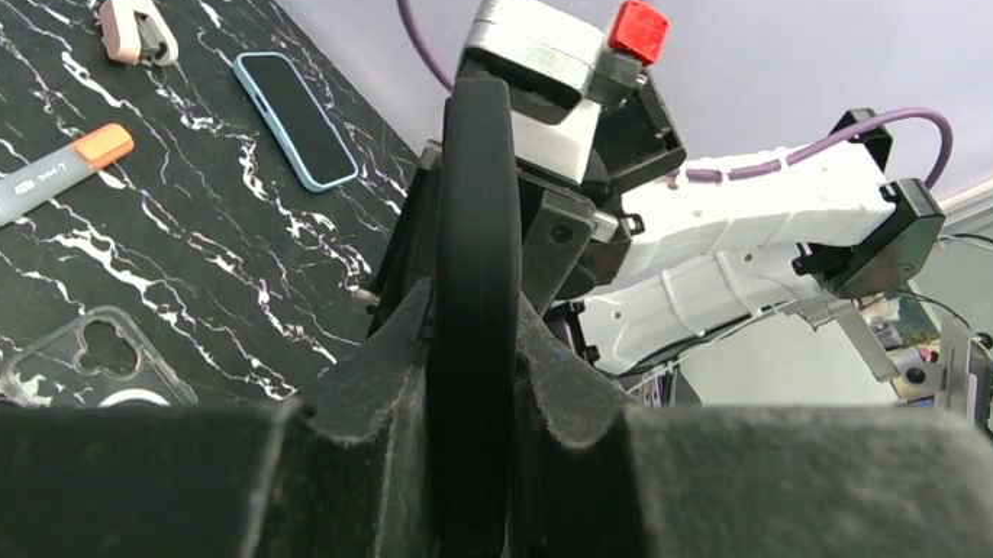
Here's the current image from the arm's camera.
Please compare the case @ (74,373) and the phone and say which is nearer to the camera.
case

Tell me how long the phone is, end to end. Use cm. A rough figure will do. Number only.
15

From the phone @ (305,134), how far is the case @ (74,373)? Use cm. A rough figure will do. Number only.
31

